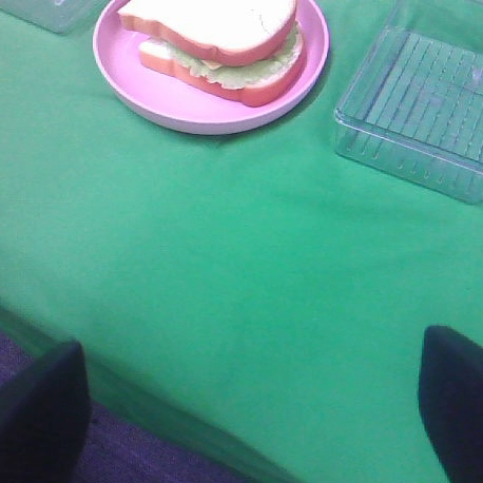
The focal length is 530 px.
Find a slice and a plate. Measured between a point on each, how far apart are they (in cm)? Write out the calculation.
Slice: at (227, 32), depth ≈ 44.9 cm
Plate: at (158, 97), depth ≈ 46.3 cm
Gap in the image plane ≈ 7.9 cm
Depth gap = 46.3 - 44.9 = 1.4 cm
Distance = √(gap in the image plane² + depth gap²) = √(7.9² + 1.4²) = 8.0 cm
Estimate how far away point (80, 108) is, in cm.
46.0
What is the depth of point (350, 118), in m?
0.396
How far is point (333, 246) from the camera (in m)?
0.388
